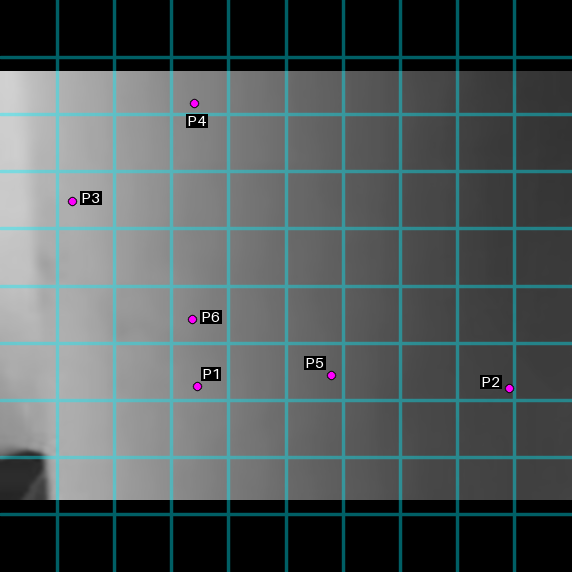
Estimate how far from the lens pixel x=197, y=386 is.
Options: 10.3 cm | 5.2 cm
5.2 cm
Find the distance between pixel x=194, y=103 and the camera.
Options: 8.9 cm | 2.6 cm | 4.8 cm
4.8 cm
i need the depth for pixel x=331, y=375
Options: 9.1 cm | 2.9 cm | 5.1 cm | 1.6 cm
5.1 cm
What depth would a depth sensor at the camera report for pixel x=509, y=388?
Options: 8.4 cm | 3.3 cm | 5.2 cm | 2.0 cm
5.2 cm
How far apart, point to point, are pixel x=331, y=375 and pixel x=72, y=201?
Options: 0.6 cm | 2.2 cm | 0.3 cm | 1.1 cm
2.2 cm
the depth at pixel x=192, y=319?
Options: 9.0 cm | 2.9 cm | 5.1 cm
5.1 cm
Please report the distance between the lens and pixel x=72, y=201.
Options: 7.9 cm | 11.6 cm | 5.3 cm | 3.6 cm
5.3 cm
